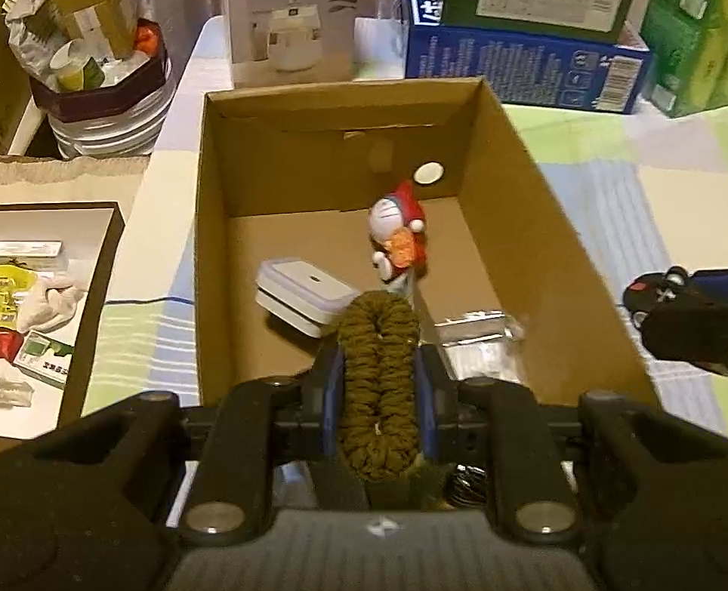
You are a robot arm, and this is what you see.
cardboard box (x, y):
(556, 226)
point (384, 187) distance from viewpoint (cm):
46.7
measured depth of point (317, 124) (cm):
40.3
